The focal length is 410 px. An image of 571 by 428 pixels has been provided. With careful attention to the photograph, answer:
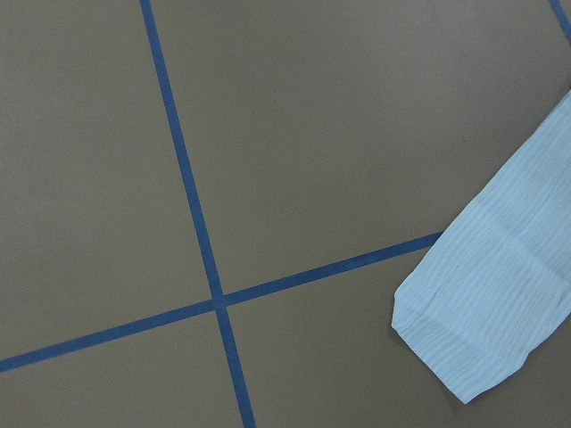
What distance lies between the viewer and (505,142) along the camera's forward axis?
0.389 m

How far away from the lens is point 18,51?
41.3cm

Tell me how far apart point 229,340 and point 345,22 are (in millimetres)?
325

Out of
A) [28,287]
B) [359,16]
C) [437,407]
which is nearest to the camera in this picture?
[437,407]

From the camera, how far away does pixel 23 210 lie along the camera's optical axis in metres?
0.379

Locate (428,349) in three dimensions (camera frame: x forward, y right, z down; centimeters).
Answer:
(34.9, 12.0, 11.2)

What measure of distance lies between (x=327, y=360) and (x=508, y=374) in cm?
14.9

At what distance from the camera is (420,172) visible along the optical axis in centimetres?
38.3

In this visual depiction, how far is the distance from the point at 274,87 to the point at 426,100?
147mm

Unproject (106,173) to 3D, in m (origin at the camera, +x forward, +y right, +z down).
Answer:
(0.386, -0.167, -0.040)

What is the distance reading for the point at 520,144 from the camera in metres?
0.389

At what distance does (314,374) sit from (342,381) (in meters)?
0.023

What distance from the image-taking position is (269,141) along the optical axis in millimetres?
391

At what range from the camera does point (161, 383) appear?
0.347 metres

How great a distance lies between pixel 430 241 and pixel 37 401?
1.190ft

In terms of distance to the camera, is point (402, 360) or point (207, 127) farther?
point (207, 127)

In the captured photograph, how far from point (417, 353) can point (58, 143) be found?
37.7cm

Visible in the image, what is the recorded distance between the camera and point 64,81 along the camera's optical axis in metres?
0.406

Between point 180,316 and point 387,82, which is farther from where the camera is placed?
point 387,82

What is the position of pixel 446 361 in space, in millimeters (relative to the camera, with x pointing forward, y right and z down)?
(347, 134, 121)

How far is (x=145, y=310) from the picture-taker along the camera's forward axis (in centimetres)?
36.0

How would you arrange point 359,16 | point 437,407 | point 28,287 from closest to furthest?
1. point 437,407
2. point 28,287
3. point 359,16

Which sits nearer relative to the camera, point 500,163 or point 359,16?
point 500,163
